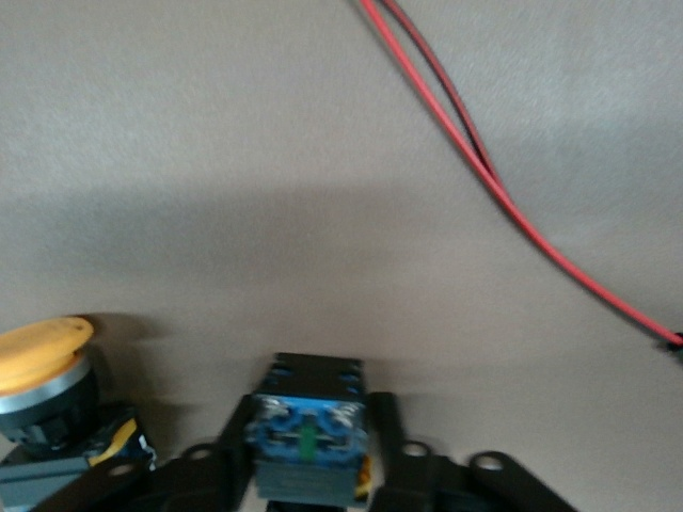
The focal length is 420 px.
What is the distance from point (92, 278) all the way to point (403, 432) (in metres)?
0.120

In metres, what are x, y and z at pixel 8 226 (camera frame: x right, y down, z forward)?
(-0.118, -0.012, 0.143)

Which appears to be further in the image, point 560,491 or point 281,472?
point 560,491

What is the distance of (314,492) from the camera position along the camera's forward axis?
0.125 m

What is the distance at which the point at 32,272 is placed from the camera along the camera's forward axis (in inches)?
5.79

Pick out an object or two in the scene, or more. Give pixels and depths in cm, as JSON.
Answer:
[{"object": "button", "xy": [41, 357], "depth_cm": 12.9}]

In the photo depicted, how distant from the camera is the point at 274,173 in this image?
0.443ft

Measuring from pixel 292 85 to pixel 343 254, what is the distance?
56 mm

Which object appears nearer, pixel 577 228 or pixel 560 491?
pixel 577 228

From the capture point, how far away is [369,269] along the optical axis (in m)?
0.141

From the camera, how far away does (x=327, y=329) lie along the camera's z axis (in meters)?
0.147

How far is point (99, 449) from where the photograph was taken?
136mm

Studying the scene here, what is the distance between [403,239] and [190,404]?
102 millimetres

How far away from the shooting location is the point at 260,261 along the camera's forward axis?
14.2 centimetres

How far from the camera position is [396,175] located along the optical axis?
0.134m

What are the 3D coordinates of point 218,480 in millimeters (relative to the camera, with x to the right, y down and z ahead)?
(-32, 56, 105)

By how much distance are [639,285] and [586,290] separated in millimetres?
18
